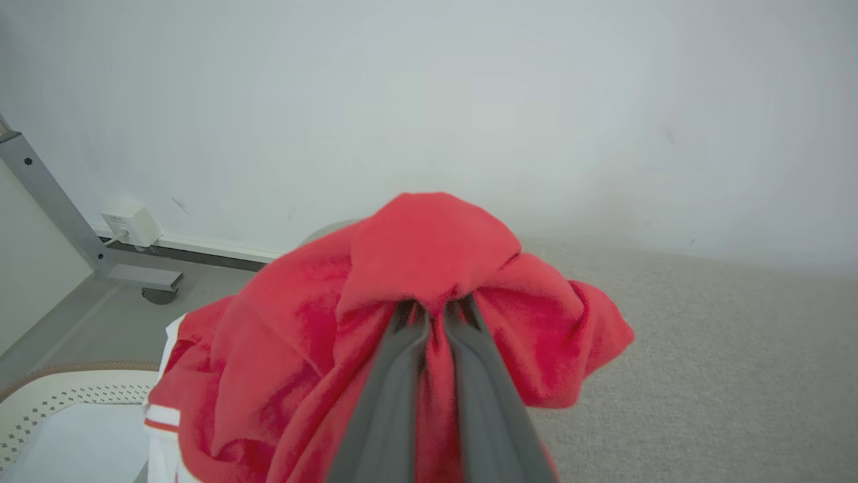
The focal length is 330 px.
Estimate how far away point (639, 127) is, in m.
0.444
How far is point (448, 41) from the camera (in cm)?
41.3
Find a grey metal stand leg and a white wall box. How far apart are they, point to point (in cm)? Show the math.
Grey metal stand leg: at (61, 214), depth ≈ 65.2 cm
White wall box: at (130, 222), depth ≈ 70.3 cm
Gap across the image ≈ 11.6 cm
Depth gap = 70.3 - 65.2 = 5.1 cm
Straight-line distance = √(gap across the image² + depth gap²) = √(11.6² + 5.1²) = 12.7 cm
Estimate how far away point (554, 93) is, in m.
0.432
